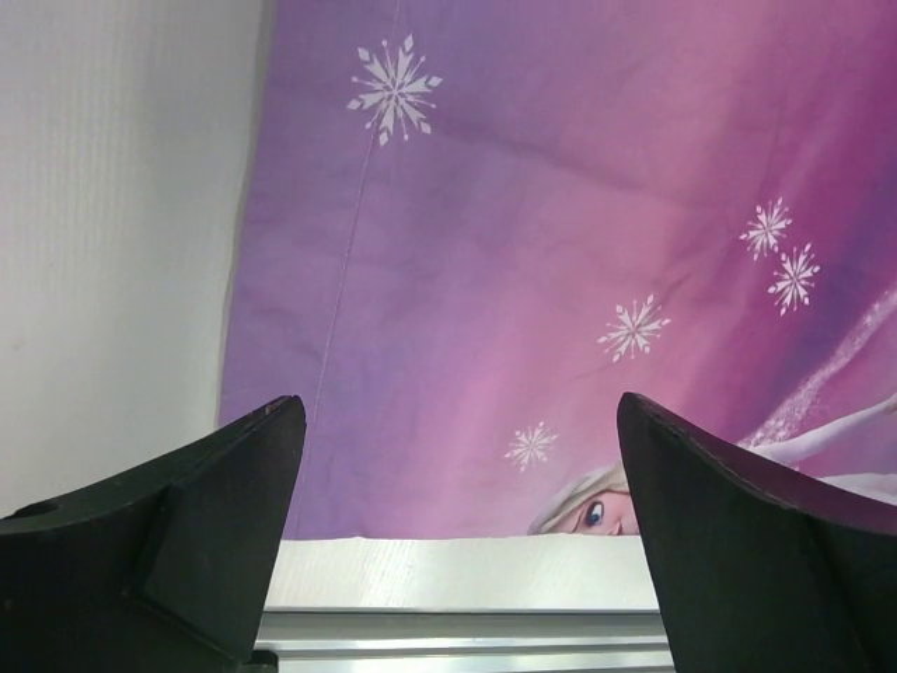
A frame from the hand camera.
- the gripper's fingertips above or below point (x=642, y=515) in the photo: above
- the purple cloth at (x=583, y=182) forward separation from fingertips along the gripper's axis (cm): 15
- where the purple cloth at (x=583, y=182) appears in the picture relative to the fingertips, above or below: above
